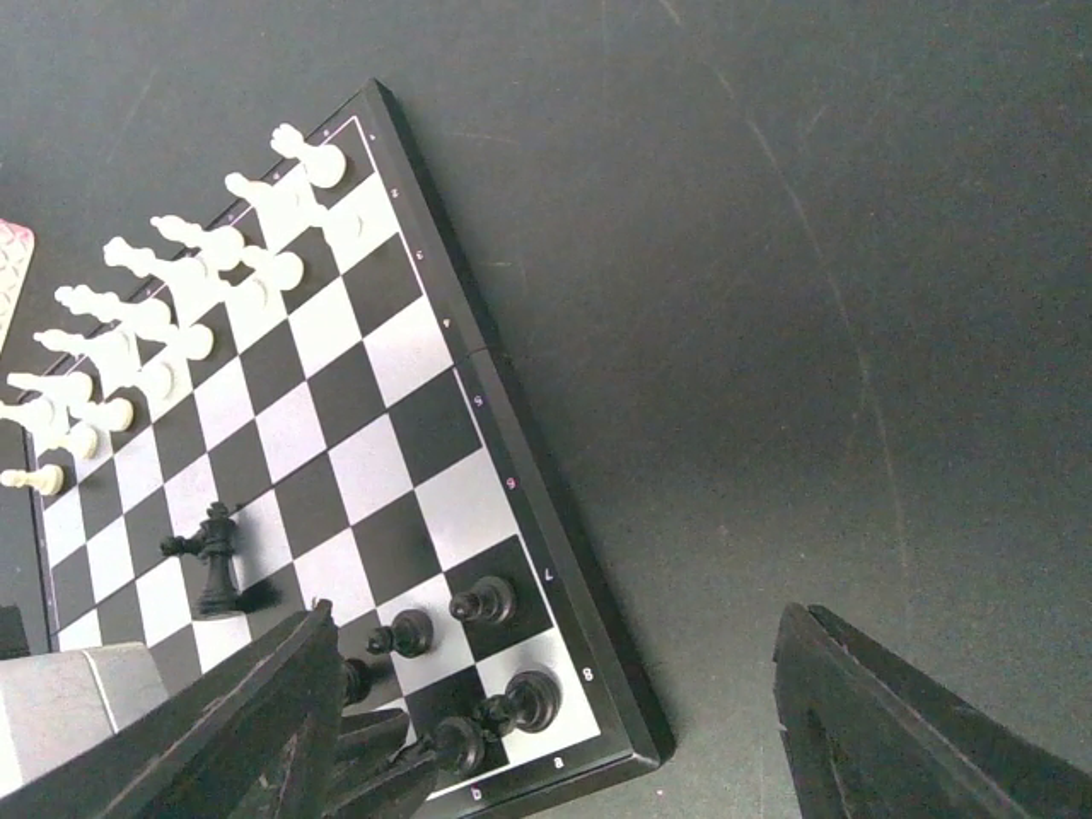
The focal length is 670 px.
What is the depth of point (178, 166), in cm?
36.4
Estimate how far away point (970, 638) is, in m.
0.169
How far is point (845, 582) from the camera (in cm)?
18.4
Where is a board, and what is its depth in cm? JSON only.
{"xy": [347, 417], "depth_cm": 25.7}
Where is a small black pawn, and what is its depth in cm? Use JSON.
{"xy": [490, 598], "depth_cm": 20.7}
